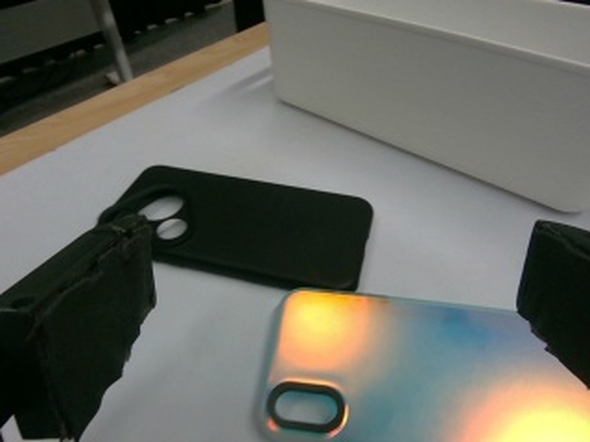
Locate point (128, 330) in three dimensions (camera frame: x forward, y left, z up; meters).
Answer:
(0.080, 0.034, -0.022)

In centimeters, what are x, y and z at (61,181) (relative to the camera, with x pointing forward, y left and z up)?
(29.4, 17.1, 2.9)

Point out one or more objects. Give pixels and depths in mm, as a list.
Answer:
- black phone case (259, 236): 238 mm

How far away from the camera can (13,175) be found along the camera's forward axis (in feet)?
0.988

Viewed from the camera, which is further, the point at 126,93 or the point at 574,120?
the point at 126,93

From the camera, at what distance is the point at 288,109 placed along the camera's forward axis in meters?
0.357

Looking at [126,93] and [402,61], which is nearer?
[402,61]

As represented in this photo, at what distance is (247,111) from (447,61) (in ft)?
0.582

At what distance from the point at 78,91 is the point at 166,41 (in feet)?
1.930

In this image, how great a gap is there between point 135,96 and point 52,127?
8.7cm

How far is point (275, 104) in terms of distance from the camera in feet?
1.197

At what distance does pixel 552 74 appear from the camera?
0.684 feet

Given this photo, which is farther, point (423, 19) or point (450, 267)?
point (423, 19)

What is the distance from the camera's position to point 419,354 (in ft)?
0.601

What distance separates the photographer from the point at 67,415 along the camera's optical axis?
0.063m

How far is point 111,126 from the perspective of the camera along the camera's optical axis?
0.348m

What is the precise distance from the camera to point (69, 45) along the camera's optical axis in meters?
1.892

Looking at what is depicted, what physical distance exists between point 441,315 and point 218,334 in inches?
4.42
